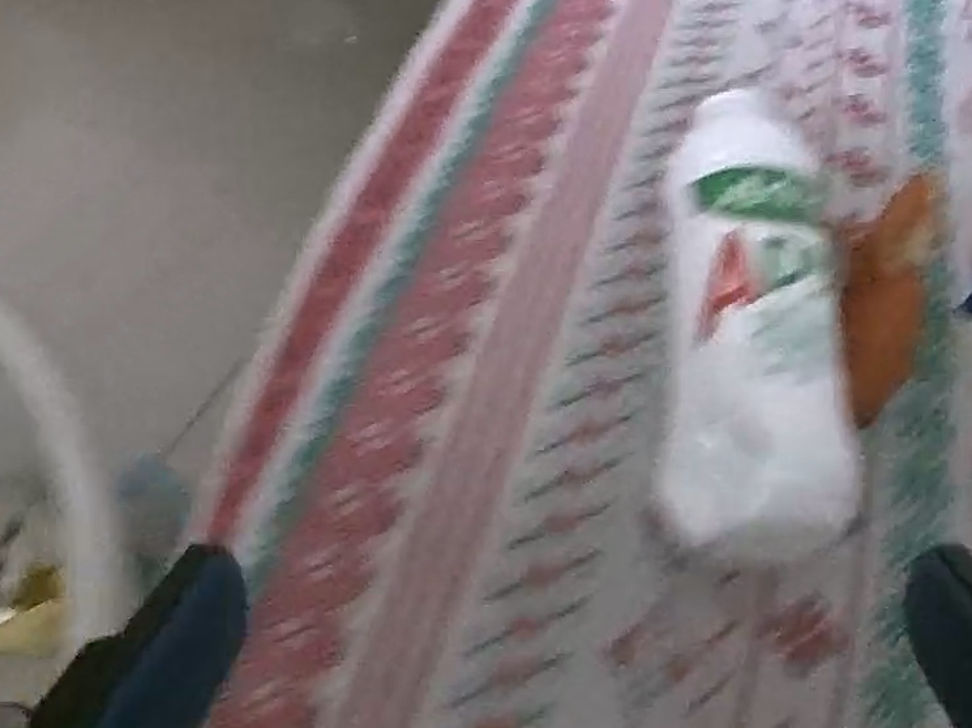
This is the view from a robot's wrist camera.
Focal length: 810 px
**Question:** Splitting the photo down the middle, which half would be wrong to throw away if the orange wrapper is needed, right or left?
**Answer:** right

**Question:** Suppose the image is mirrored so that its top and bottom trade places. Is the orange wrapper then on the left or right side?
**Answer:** right

